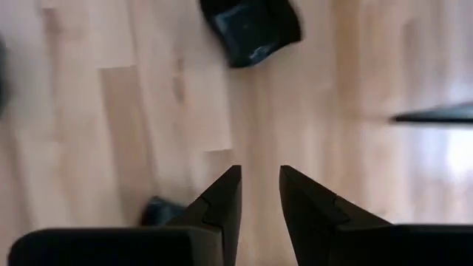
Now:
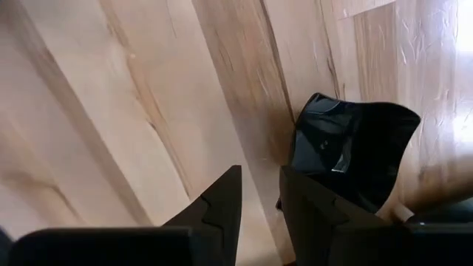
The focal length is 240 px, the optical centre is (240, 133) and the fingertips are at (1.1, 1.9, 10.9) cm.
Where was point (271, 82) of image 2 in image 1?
[149, 178]
